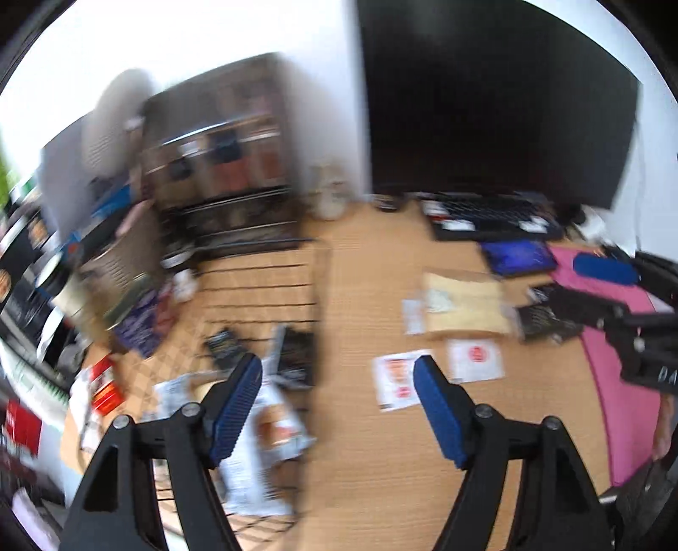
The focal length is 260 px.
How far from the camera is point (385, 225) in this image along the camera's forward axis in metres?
0.456

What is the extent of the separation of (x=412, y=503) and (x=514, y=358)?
20.4cm

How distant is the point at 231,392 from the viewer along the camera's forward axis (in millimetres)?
81

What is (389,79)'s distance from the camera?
22.8 cm

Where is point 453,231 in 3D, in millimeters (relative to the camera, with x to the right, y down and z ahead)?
(197, -95, 398)

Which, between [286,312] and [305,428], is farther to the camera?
[286,312]

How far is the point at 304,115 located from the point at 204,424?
1.560ft

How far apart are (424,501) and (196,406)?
9.08 inches

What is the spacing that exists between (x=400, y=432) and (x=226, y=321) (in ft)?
0.881

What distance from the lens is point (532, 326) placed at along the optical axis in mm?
254

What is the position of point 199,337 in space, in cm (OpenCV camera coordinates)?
(-19.4, 7.0, 33.0)

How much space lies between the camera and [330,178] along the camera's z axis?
1.407 ft

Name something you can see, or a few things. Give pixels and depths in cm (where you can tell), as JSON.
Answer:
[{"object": "tan envelope", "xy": [466, 303], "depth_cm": 29.0}, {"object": "big dark monitor", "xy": [487, 106], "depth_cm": 23.4}, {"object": "black wire basket", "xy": [263, 271]}, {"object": "black keyboard", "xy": [496, 214], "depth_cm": 40.9}, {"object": "pink mat", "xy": [615, 382]}]

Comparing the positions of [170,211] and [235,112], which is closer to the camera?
[235,112]

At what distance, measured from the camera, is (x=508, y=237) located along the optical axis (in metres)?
0.386

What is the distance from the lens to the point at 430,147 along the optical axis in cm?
29.0

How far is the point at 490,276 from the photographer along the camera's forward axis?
34.8 cm

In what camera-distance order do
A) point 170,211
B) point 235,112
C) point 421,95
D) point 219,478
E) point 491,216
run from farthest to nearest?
point 491,216 > point 170,211 > point 235,112 > point 421,95 > point 219,478
